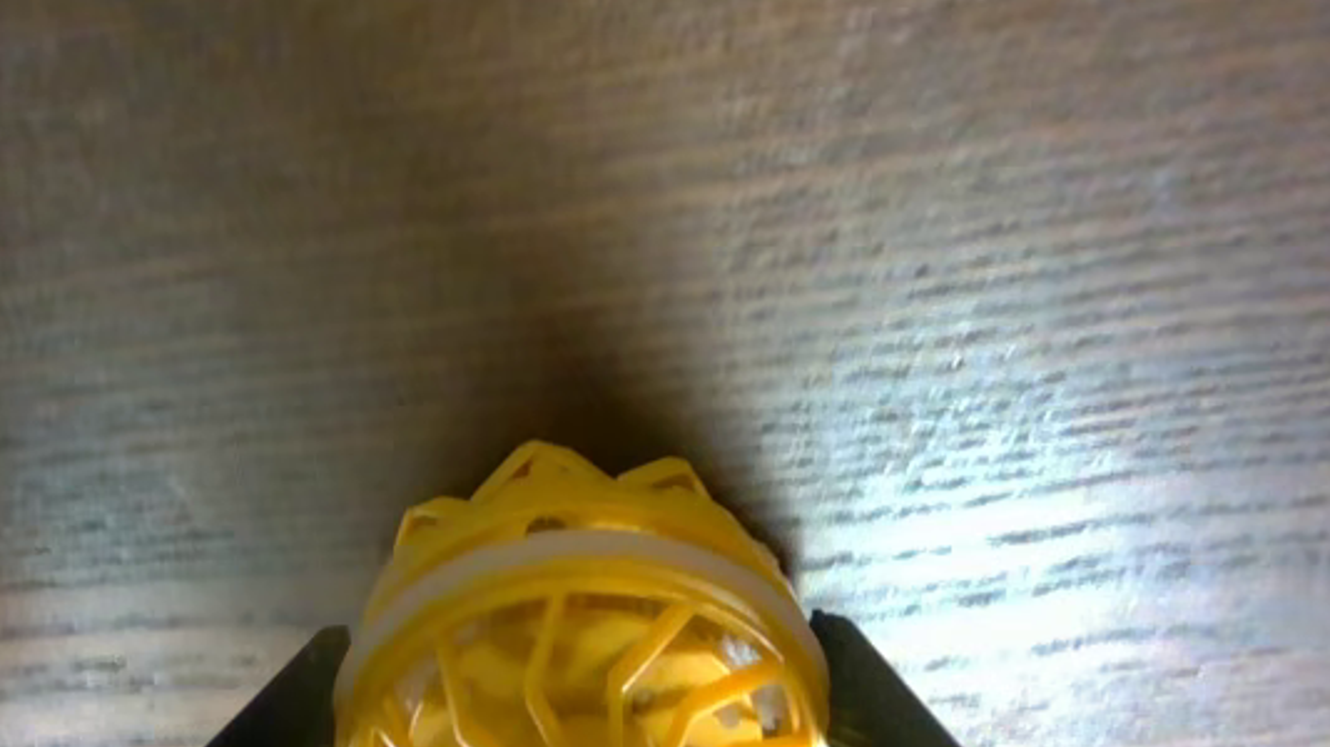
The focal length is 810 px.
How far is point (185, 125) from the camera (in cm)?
8.1
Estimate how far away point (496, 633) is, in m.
0.076
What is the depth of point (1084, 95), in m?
0.079
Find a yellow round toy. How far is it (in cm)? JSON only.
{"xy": [584, 678], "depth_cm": 7.5}
